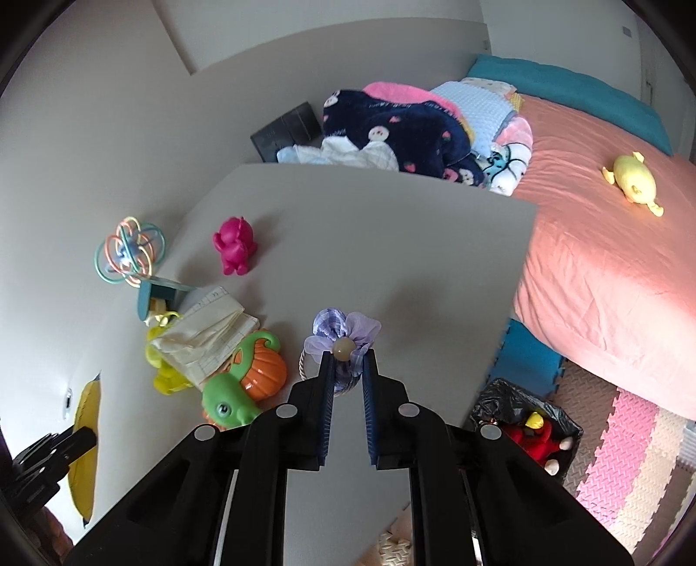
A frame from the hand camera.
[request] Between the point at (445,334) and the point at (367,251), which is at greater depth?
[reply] the point at (367,251)
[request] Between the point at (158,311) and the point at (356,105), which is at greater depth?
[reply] the point at (356,105)
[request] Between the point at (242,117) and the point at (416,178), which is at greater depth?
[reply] the point at (242,117)
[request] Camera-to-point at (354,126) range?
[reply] 43.8 centimeters
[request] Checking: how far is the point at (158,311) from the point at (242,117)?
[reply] 38.7 centimeters
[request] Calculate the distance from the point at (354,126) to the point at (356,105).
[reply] 5.2 centimeters
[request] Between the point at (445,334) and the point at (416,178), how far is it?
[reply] 17.2 centimeters
